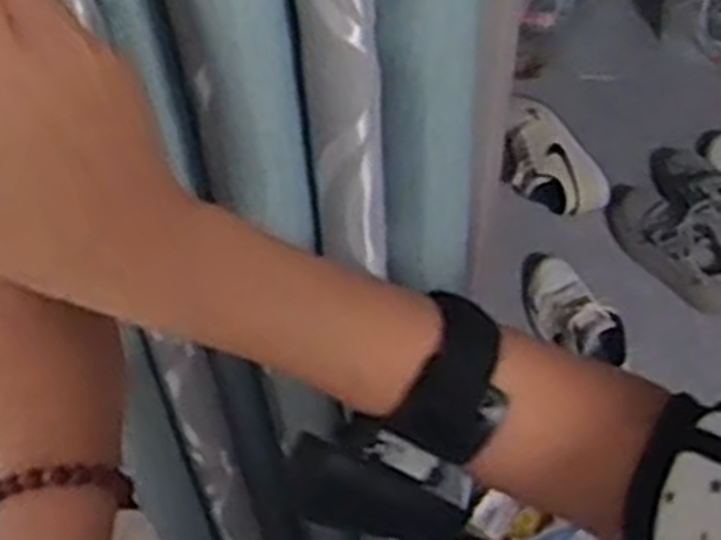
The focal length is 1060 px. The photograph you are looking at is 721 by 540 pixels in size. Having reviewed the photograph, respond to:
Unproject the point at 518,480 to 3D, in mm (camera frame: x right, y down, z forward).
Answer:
(59, 78, 394)

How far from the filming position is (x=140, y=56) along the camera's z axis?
0.419m

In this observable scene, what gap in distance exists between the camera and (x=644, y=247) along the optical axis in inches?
66.07

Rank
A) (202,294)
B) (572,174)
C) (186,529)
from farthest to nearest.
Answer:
(572,174)
(186,529)
(202,294)

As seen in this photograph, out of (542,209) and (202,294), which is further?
(542,209)

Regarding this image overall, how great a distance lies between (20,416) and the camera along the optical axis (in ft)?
1.428

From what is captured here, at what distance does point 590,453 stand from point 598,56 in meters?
1.763

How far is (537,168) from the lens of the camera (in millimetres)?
1759

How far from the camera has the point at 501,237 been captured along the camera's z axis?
68.75 inches

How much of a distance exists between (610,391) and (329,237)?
5.91 inches

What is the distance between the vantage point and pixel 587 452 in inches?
15.47

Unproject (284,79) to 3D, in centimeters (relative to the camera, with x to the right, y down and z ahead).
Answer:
(-2.9, -7.3, 40.4)

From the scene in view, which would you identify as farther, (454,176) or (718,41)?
(718,41)

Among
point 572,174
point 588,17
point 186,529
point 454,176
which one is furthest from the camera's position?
point 588,17

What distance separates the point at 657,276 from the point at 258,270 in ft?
4.591

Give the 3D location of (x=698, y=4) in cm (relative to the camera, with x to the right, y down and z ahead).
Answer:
(60.6, -47.6, 184.3)

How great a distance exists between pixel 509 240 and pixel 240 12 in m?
1.417

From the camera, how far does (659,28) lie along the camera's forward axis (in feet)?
6.434

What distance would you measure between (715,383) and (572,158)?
430mm

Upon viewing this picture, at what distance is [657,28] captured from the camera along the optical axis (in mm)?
1962

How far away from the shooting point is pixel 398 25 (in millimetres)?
392

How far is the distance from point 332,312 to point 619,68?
1.786 metres

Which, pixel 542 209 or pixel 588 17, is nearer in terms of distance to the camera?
pixel 542 209
